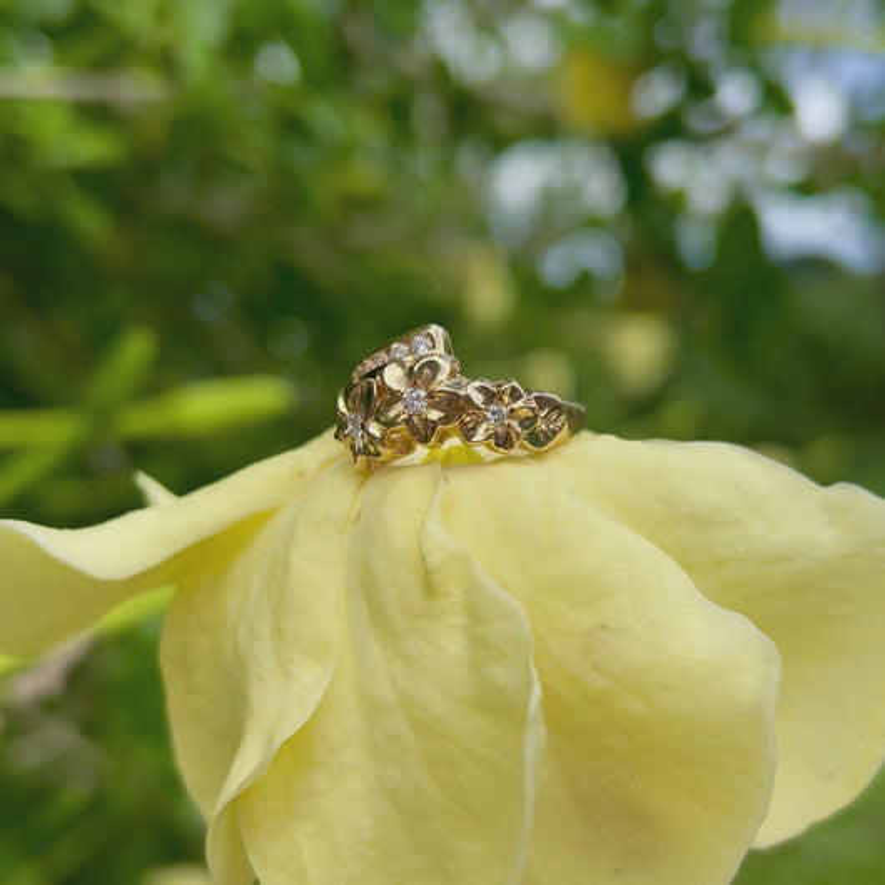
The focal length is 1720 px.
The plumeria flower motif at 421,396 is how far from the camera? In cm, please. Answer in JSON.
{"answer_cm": 14.1}

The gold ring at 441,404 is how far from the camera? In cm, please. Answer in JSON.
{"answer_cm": 14.1}

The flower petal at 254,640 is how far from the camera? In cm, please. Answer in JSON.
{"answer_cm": 13.3}

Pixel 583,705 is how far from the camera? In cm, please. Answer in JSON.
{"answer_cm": 12.7}

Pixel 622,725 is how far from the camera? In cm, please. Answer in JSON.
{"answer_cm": 12.6}

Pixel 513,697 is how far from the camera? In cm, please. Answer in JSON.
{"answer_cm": 12.1}

